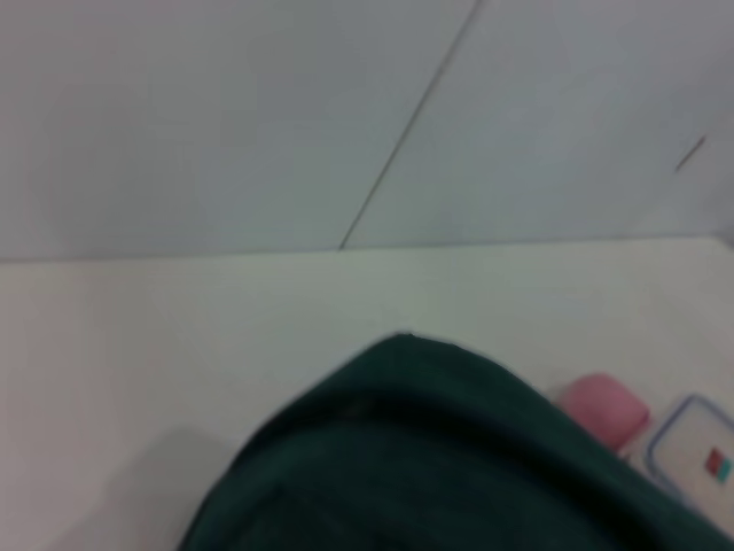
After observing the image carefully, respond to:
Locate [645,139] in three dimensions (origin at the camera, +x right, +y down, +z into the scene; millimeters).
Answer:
(266, -130, 657)

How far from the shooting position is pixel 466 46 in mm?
469

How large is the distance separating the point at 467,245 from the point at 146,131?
1.154ft

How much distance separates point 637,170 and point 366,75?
14.38 inches

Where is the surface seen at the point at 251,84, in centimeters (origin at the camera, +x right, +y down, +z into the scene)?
(-6.5, -11.7, 42.3)

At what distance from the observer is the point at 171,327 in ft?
1.54

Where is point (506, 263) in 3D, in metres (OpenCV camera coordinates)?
(0.147, -0.016, 0.702)

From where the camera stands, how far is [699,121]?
0.67 m

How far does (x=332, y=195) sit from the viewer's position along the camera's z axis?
535 millimetres

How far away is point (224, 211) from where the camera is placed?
502mm

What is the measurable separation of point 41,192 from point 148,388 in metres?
0.14

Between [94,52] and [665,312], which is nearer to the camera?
[94,52]

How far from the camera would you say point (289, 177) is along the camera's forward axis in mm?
502

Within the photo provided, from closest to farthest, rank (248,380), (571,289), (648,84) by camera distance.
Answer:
(248,380), (648,84), (571,289)

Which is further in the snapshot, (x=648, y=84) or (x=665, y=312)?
(x=665, y=312)

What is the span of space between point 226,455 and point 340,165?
0.721ft

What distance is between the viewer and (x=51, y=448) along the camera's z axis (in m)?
0.38

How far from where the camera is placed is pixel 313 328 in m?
0.52

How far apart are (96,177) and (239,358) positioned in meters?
0.15

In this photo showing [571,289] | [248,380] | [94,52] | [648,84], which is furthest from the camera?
[571,289]

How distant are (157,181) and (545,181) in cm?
35.3

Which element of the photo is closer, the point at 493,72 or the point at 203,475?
the point at 203,475

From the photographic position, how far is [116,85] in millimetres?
387
